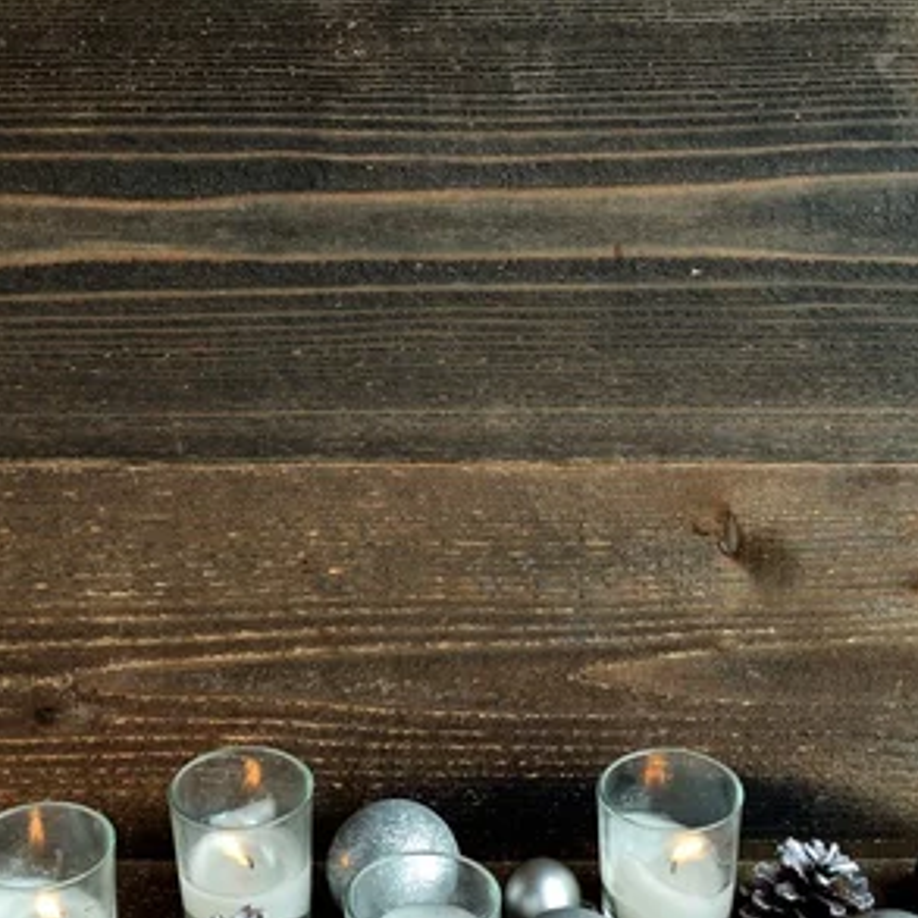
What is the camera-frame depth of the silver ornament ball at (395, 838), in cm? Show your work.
Edges: (326, 884), (449, 826)
Physical span across the view ≈ 7.0 cm
Span in the image = sqrt((449 - 326)^2 + (884 - 826)^2) = 136 px
Focal length ≈ 1960 px
Depth = focal length * physical span / span in the image = 1960 * 7.0 / 136 = 100.9 cm
